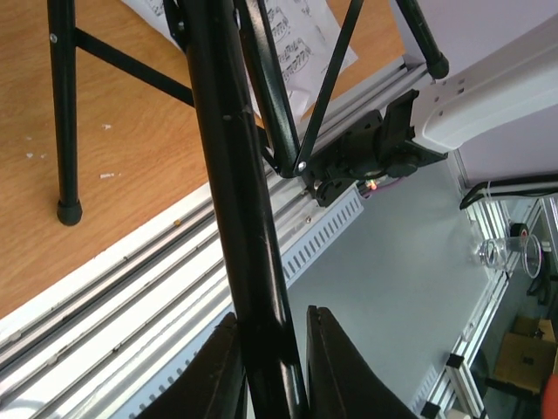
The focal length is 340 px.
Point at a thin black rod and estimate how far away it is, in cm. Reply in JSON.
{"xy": [214, 52], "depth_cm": 7.5}
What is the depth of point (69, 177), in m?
0.250
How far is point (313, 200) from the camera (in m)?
0.470
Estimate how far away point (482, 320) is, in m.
0.767
